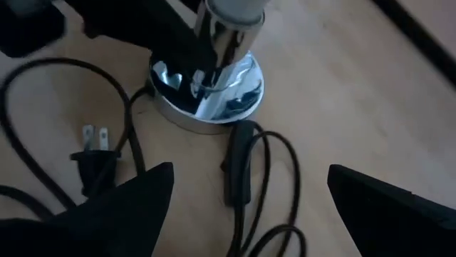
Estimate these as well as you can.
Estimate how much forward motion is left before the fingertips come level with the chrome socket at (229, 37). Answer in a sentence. Along the tool axis, the chrome socket at (229, 37) sits beyond the tool tip by 51mm.
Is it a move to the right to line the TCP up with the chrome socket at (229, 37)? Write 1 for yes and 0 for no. 0
